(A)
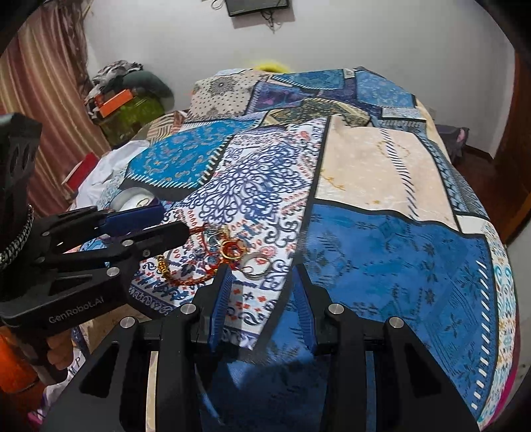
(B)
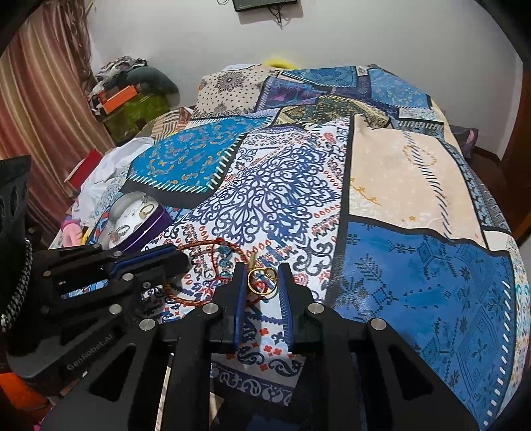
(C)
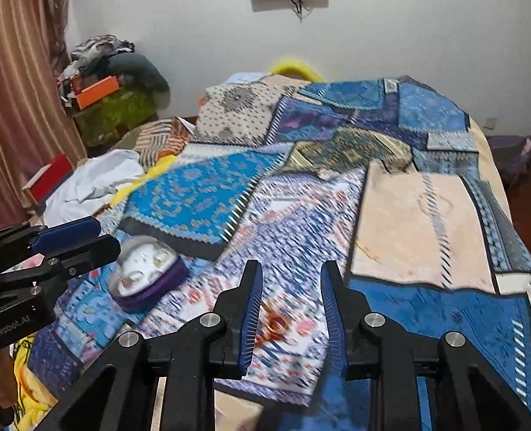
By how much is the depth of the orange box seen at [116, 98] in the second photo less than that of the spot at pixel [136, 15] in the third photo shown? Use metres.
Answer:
0.245m.
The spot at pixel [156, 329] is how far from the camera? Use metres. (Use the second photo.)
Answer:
0.062m.
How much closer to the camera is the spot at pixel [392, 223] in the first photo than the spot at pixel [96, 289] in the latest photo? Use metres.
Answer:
0.170m.
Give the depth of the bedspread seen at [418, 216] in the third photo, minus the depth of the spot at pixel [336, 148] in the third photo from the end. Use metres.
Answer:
0.065m.
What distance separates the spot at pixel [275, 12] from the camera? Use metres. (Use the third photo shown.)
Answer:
1.142m.
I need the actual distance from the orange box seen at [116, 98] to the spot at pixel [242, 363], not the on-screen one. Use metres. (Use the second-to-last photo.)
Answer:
1.689m.
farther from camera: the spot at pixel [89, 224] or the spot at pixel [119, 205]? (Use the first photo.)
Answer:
The spot at pixel [119, 205].
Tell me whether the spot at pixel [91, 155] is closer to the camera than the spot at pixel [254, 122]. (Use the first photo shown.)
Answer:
No.
